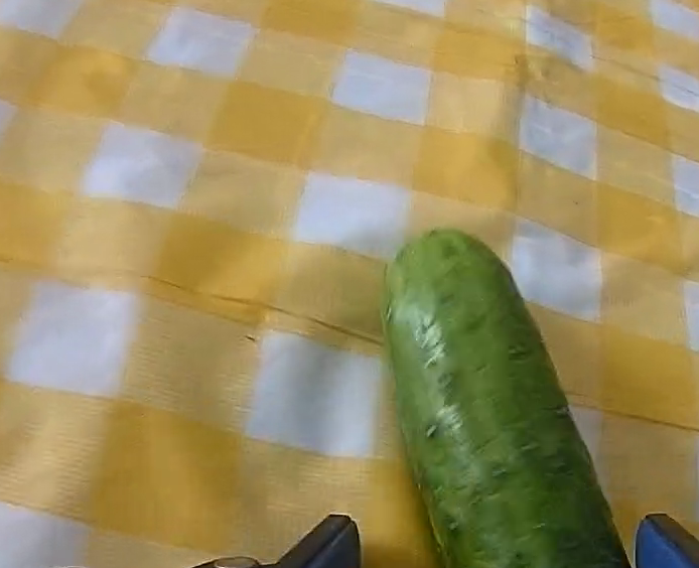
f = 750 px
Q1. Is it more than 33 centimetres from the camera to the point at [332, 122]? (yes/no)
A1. No.

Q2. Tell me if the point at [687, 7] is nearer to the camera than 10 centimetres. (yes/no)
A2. No.

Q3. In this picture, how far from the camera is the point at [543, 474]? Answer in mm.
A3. 133 millimetres.

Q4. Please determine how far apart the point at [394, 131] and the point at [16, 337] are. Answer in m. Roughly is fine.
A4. 0.13 metres.

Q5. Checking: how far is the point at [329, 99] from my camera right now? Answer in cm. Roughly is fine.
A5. 23 centimetres.

